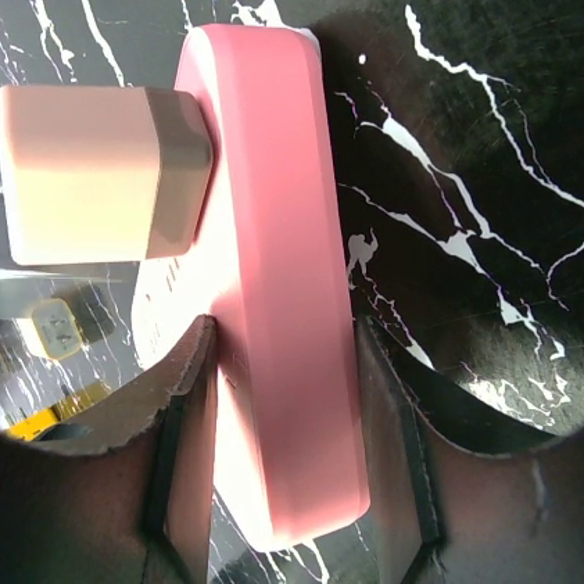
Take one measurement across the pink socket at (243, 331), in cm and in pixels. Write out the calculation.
True span ≈ 12.7 cm
Endpoints: (214, 25), (264, 550)
Span in the image = sqrt((264 - 214)^2 + (550 - 25)^2) = 527 px
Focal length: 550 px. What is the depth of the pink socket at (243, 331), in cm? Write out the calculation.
Distance = focal length * true span / span in the image = 550 * 12.7 / 527 = 13.3 cm
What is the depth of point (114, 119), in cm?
12.1
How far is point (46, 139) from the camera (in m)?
0.113
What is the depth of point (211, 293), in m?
0.144
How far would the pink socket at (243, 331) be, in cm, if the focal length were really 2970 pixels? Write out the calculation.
Distance = focal length * true span / span in the image = 2970 * 12.7 / 527 = 71.6 cm
